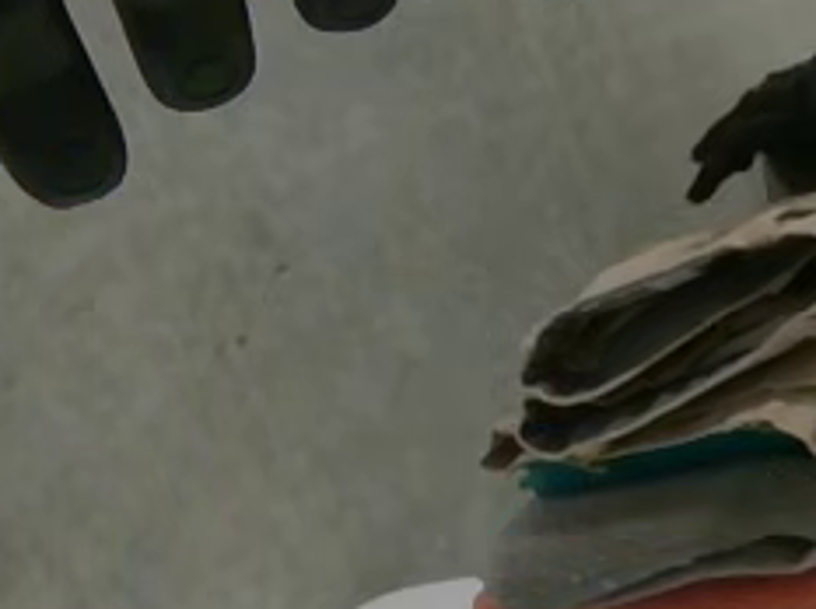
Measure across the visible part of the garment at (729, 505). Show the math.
Physical size: about 5.1 cm
Endpoints: (721, 467), (744, 577)
Apparent size = sqrt((744 - 721)^2 + (577 - 467)^2) = 112 px
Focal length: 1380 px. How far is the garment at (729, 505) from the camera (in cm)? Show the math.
Distance = focal length * physical size / apparent size = 1380 * 5.1 / 112 = 62.8 cm
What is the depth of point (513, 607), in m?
0.672
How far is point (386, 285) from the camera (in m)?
1.106
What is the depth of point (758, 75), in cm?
181.2
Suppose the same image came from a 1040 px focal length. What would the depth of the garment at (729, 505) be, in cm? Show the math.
Distance = focal length * physical size / apparent size = 1040 * 5.1 / 112 = 47.4 cm
